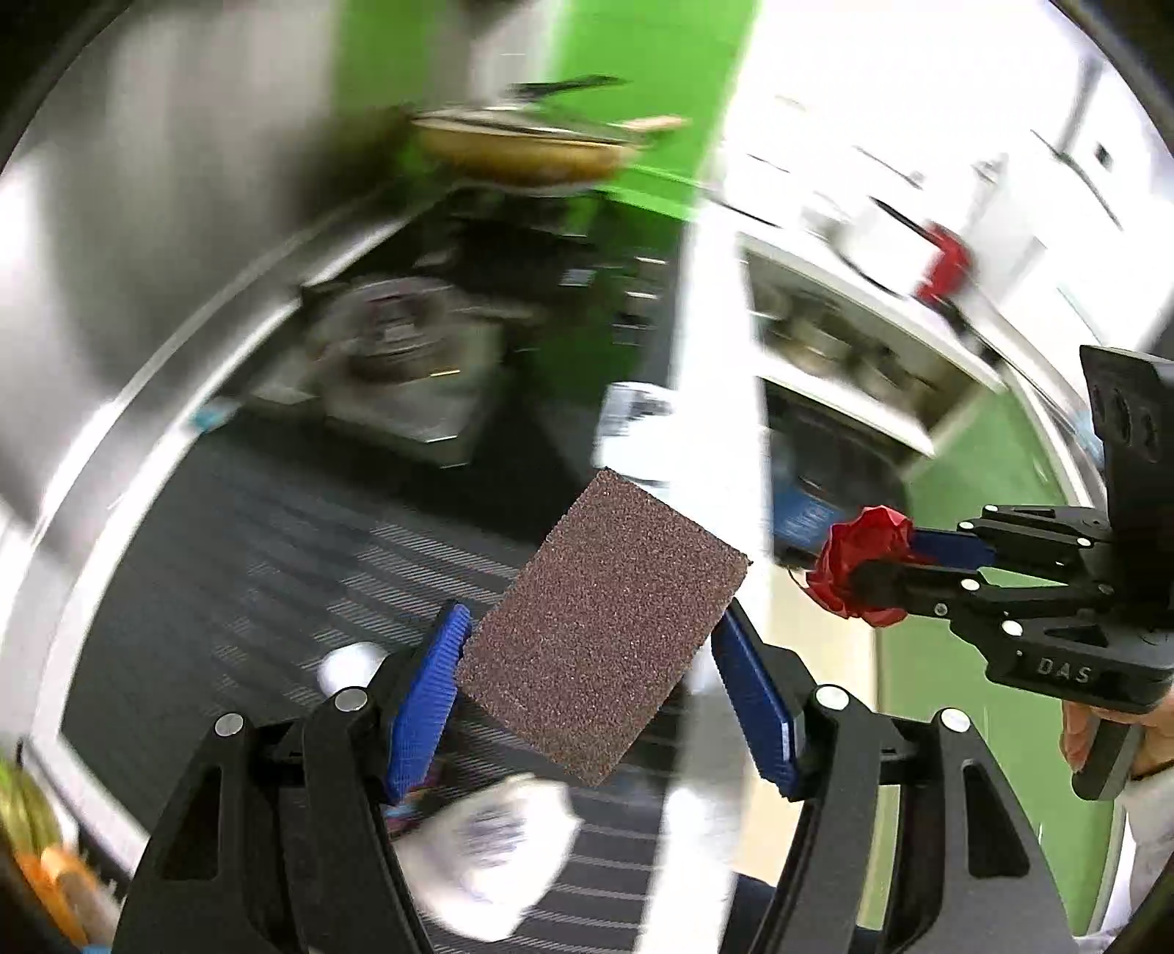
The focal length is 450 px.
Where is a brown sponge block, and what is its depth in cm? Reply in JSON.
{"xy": [601, 624], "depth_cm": 10.6}
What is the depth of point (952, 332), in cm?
87.9
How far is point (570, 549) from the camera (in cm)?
11.4
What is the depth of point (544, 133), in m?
0.381
